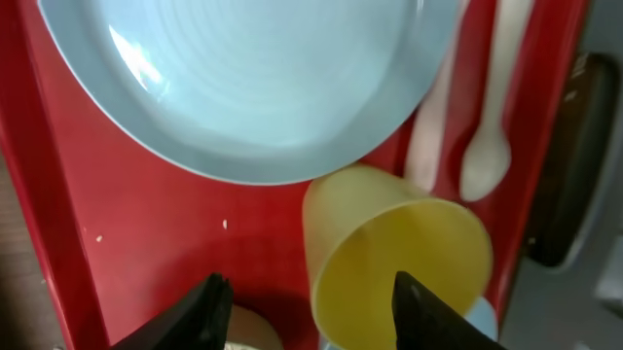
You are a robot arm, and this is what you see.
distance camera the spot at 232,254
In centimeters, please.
20.1 cm
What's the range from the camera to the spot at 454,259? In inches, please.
5.6 in
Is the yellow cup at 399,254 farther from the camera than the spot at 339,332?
yes
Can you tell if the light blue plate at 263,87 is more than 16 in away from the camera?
no
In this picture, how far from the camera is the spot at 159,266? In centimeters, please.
19.5 cm
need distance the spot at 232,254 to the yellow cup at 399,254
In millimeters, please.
104 mm
